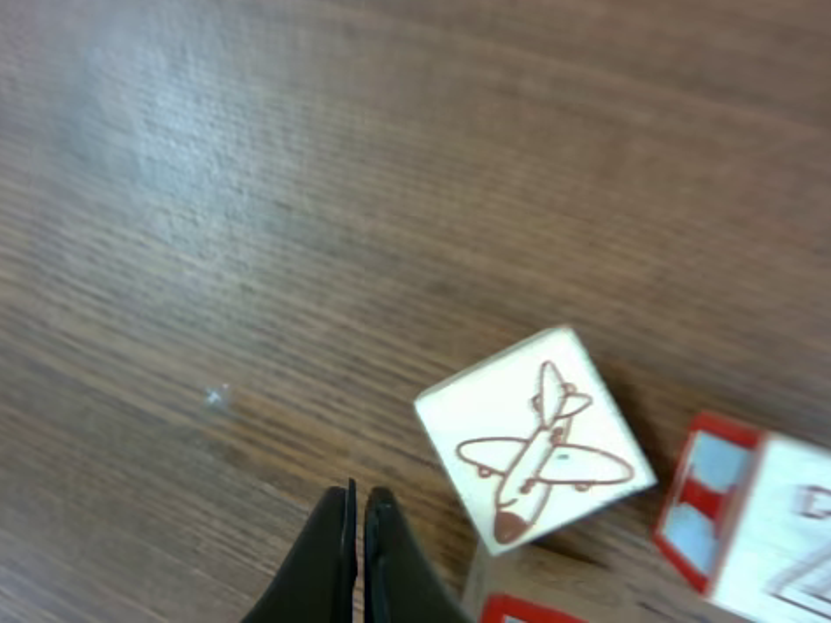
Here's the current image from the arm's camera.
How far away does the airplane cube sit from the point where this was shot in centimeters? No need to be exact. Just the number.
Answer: 10
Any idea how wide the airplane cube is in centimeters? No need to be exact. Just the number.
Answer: 3
